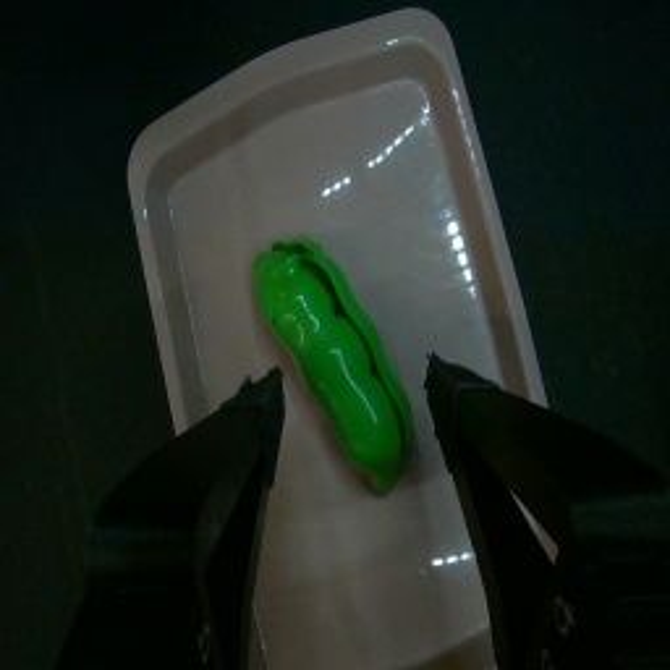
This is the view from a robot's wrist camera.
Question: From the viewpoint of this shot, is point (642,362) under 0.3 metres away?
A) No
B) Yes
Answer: B

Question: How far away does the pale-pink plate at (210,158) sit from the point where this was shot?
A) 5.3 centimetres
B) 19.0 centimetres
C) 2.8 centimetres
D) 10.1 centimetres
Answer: B

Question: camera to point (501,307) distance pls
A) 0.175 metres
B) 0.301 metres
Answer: A

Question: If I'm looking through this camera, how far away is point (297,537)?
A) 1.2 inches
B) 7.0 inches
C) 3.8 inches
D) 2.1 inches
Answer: B

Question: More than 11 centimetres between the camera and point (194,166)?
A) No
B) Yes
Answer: B

